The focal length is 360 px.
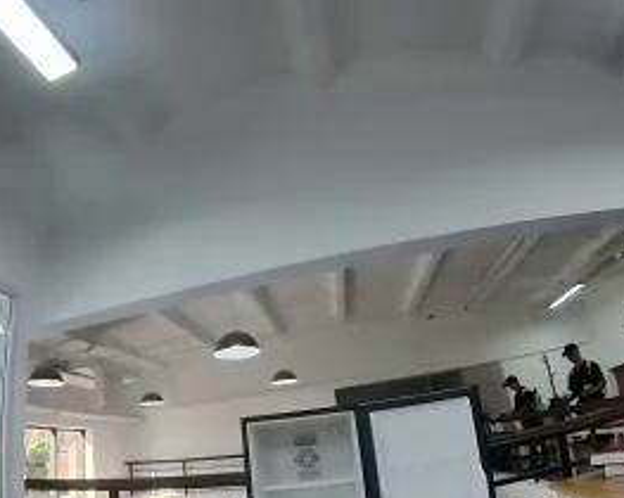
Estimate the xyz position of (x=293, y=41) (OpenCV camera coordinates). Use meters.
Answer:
(-0.090, -1.524, 2.579)

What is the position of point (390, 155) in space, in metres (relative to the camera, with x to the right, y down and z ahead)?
(0.505, -0.604, 2.386)

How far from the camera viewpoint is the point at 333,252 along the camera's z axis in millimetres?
2092

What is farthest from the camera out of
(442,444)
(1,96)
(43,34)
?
(1,96)

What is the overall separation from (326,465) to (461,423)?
19.92 inches

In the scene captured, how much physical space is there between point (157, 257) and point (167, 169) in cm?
75.6

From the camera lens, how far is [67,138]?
2536 millimetres

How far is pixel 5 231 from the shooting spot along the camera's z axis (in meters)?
2.05

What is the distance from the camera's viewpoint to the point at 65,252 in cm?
238.6

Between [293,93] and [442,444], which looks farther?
[293,93]

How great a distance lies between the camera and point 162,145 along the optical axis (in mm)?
2715

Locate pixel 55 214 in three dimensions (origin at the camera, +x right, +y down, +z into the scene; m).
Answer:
(-2.124, -0.389, 2.593)

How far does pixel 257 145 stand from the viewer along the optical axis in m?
2.56

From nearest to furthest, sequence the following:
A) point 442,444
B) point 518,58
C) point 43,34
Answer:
point 442,444
point 43,34
point 518,58

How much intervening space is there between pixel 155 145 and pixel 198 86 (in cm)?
57.1

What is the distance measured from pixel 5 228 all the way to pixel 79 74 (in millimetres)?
1246

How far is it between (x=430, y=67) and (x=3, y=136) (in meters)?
3.33

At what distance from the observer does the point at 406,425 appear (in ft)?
3.36

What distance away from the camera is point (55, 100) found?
89.11 inches

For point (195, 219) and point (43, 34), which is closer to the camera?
point (43, 34)

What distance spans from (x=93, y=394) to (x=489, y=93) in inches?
235.92

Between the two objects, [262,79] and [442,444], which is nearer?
[442,444]

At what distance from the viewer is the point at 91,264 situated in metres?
2.29
